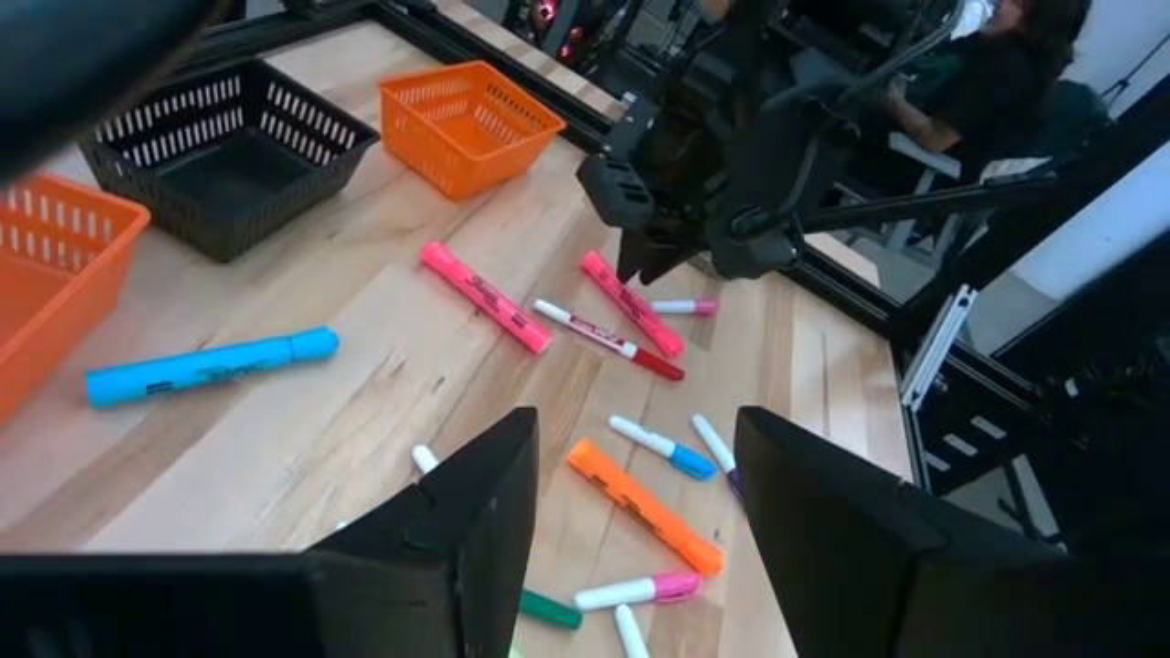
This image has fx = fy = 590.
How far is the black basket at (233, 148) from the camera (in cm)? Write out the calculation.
Physical span ≈ 12.1 cm
Opposite edges: (186, 79), (282, 226)
Span in pixels = √((282 − 186)² + (226 − 79)²) = 176 px
Depth = focal length × physical span ÷ span in pixels = 590 × 12.1 ÷ 176 = 40.6 cm
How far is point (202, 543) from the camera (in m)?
0.269
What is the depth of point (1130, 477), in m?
2.022
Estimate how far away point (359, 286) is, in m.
0.410
